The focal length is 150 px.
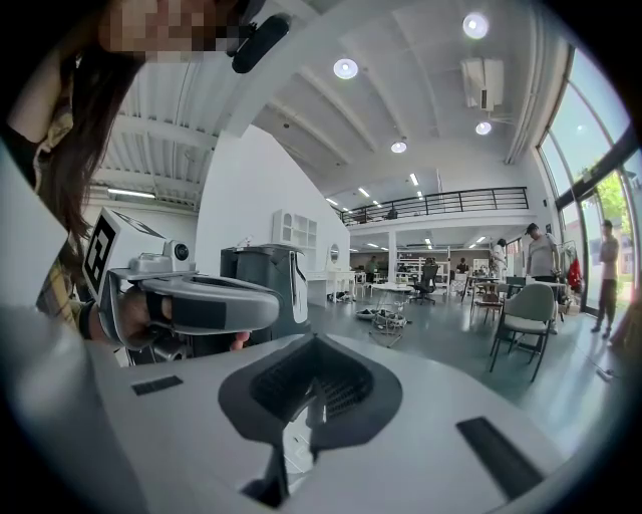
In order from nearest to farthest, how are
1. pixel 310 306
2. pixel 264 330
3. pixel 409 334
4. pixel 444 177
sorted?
pixel 264 330 → pixel 409 334 → pixel 310 306 → pixel 444 177

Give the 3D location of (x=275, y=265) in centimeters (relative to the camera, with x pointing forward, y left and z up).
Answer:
(126.2, 38.6, -4.8)

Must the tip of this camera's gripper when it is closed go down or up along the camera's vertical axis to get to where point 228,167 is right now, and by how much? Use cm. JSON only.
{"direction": "up", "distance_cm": 100.7}

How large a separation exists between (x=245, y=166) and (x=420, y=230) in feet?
17.173

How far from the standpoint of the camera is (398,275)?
497.5 centimetres

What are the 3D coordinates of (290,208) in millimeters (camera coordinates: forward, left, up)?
(2848, 592, 1008)

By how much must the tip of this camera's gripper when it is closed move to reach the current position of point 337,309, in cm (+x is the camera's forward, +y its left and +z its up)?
(267.1, -32.3, -88.6)

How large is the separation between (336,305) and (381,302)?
3.547 feet

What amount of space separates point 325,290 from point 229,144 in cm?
271.5

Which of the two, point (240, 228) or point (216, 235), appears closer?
point (216, 235)

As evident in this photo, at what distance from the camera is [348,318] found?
229.7 cm

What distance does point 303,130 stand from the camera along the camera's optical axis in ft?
14.396

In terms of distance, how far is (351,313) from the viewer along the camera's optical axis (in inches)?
101.05

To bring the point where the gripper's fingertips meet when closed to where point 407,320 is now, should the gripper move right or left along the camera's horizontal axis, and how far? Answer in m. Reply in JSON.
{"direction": "right", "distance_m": 1.388}

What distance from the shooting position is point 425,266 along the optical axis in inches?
118.70

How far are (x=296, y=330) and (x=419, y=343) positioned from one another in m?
1.385

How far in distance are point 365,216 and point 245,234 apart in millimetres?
4924

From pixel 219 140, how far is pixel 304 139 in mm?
4964

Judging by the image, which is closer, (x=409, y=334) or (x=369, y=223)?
(x=409, y=334)

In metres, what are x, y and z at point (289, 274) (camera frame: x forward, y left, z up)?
(1.376, 0.288, -0.135)

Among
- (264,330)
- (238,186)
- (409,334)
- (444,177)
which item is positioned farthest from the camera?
(444,177)

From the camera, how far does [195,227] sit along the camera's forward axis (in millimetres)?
3018

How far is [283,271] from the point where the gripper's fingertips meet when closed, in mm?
1264

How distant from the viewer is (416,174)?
513.8 centimetres

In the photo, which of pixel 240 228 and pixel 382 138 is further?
pixel 382 138

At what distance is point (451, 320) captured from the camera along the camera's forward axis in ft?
6.309

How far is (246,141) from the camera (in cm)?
194.7
